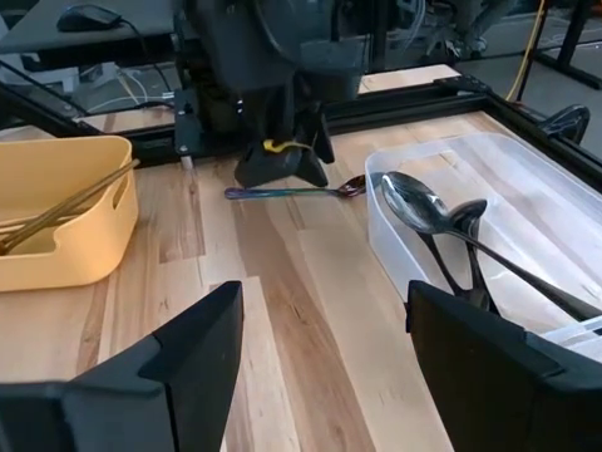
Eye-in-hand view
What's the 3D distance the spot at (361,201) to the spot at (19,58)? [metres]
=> About 0.779 m
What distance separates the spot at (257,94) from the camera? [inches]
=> About 13.7 in
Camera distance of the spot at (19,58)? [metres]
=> About 0.787 m
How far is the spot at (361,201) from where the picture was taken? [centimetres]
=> About 43.3 cm
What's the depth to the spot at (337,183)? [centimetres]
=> About 45.9 cm
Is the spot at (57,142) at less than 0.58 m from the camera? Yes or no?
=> Yes
